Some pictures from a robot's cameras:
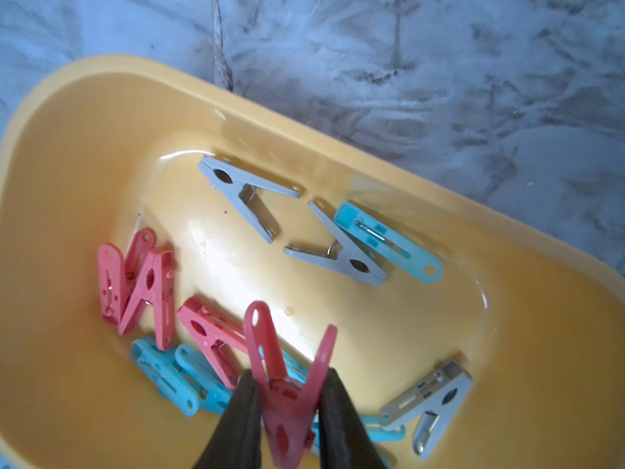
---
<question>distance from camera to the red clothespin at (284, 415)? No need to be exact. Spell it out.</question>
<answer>eight centimetres</answer>
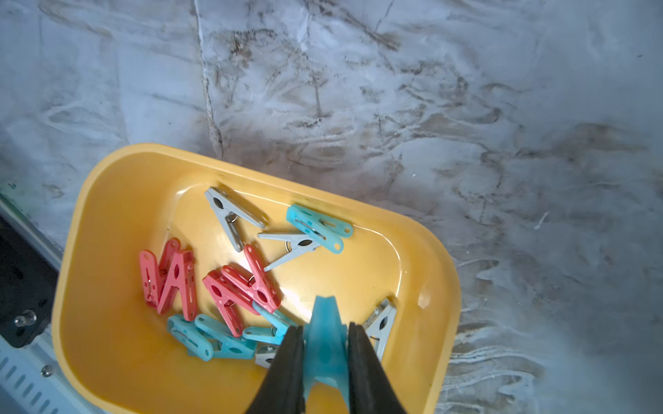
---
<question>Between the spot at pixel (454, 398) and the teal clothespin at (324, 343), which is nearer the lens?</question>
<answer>the teal clothespin at (324, 343)</answer>
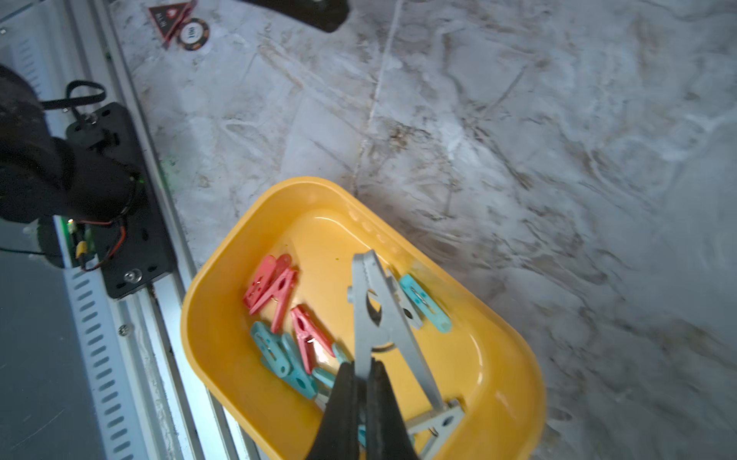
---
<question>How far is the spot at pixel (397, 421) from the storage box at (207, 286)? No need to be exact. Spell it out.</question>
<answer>nineteen centimetres</answer>
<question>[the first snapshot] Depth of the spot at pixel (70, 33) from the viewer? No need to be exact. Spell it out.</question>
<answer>fourteen centimetres</answer>
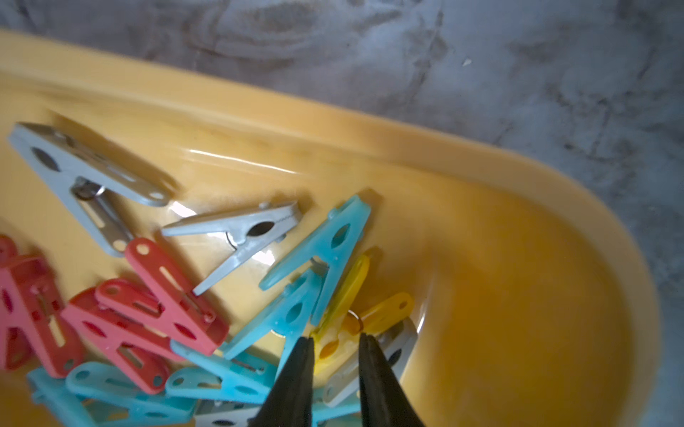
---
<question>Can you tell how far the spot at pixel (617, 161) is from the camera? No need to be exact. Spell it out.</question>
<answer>ten centimetres</answer>
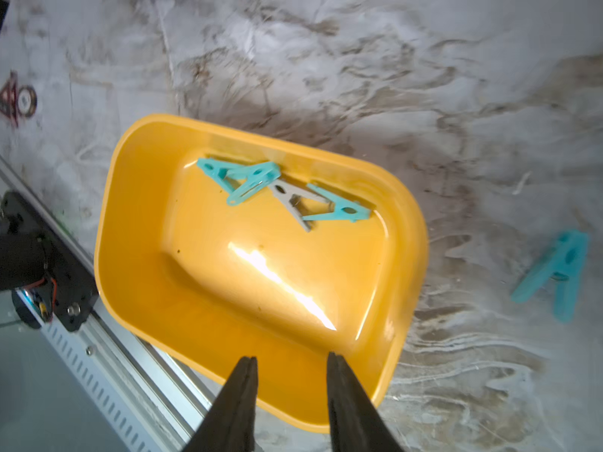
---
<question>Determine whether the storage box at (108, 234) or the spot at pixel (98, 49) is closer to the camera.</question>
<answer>the storage box at (108, 234)</answer>
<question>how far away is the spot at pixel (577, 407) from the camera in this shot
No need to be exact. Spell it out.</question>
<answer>eighteen centimetres</answer>
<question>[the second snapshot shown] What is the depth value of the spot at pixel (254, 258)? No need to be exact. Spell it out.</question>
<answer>twenty centimetres</answer>
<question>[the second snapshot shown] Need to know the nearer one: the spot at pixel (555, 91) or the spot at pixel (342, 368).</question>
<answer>the spot at pixel (342, 368)</answer>
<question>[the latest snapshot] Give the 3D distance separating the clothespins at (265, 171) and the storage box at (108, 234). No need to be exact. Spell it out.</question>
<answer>fourteen centimetres</answer>
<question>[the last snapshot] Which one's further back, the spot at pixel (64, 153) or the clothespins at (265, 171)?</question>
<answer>the spot at pixel (64, 153)</answer>
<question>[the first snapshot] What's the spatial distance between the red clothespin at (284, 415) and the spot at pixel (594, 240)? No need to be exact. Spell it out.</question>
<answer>nineteen centimetres</answer>
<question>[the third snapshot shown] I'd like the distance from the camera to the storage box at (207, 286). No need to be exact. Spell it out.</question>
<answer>twenty centimetres</answer>
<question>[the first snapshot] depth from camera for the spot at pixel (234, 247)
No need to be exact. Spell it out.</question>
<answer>fifteen centimetres</answer>
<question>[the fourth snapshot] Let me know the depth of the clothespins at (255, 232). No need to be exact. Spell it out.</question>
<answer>ten centimetres</answer>
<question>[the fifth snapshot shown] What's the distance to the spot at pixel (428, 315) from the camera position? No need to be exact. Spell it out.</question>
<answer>twenty centimetres</answer>
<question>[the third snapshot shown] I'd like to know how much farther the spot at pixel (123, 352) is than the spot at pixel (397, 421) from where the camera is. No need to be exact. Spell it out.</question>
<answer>nineteen centimetres</answer>
